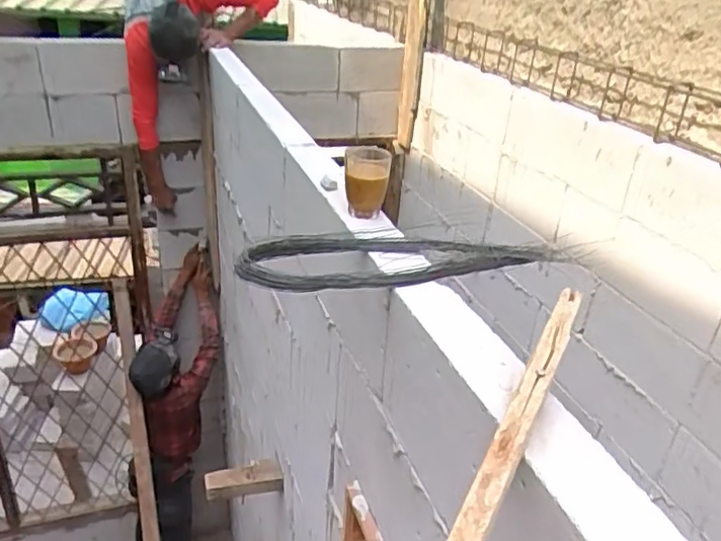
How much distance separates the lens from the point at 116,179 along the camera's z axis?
2562 millimetres

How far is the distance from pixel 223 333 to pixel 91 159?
89.8 centimetres

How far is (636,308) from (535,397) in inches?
46.66

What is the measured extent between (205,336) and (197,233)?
1.536ft

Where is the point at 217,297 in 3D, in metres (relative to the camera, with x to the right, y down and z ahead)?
(-0.619, 0.116, 2.666)

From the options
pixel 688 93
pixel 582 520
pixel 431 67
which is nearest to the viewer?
pixel 582 520

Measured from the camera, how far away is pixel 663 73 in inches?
62.16

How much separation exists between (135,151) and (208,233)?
1.427 feet

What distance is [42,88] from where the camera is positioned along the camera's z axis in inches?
88.03

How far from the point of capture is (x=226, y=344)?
2.718 metres

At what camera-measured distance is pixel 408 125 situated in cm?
279.3

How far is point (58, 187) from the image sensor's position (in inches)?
100.09

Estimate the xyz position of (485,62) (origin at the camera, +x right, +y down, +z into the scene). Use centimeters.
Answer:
(46.5, -77.3, 227.3)

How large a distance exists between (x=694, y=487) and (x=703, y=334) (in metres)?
0.378

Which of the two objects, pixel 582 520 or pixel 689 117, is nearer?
pixel 582 520

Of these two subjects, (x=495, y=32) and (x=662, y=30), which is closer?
(x=662, y=30)

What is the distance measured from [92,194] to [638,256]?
211.5 centimetres

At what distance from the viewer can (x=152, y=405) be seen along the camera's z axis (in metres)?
2.641

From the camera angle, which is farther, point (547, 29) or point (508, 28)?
point (508, 28)

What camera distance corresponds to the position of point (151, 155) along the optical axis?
2.462m

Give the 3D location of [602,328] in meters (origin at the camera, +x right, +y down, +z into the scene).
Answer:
(0.680, 0.164, 1.717)

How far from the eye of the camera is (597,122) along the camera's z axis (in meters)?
1.670

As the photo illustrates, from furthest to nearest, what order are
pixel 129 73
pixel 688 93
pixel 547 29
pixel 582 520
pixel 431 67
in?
pixel 431 67
pixel 129 73
pixel 547 29
pixel 688 93
pixel 582 520
